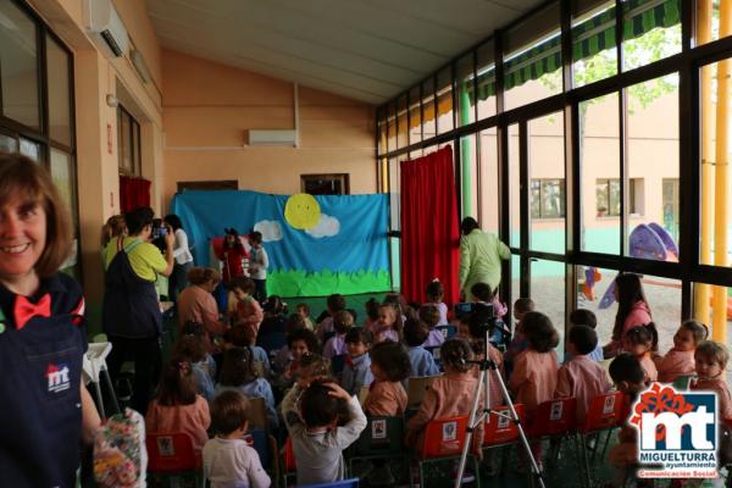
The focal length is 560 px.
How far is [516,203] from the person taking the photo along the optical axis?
532 cm

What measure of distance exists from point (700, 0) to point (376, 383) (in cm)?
273

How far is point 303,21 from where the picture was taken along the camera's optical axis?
6.16m

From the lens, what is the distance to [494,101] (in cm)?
551

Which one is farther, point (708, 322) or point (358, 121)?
point (358, 121)

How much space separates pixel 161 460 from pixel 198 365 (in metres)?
0.83

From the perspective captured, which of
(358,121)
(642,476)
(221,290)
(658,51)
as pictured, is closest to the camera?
(642,476)

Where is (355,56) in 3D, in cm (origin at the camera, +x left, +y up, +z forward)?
(13, 234, 705)

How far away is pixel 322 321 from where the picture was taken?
443cm

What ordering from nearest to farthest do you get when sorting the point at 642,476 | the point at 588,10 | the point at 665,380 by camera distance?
the point at 642,476 < the point at 665,380 < the point at 588,10

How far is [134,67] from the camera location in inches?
235

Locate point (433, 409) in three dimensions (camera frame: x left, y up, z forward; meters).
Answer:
(-0.30, -0.74, 2.52)

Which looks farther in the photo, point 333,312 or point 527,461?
point 333,312

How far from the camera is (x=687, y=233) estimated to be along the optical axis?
10.5ft

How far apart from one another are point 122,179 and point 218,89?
11.7 feet

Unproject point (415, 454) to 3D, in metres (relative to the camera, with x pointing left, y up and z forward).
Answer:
(-0.22, -0.95, 2.54)

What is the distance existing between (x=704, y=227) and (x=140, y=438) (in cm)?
319

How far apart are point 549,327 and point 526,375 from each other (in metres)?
0.31

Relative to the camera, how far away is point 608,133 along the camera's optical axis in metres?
4.04

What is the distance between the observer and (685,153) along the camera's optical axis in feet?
10.6

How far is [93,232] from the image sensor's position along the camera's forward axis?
441 centimetres

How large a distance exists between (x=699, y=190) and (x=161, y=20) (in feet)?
22.4

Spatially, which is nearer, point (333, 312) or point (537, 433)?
point (537, 433)
